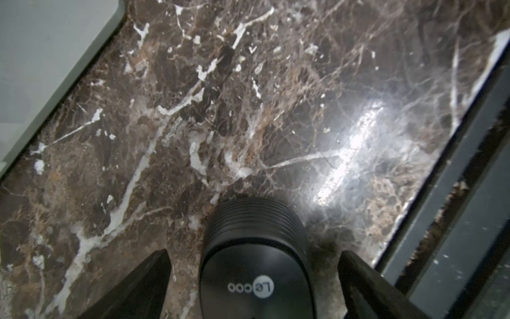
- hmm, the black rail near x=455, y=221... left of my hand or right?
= right
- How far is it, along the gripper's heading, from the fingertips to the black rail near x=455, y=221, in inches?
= 0.4
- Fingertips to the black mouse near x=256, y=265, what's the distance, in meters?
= 0.018
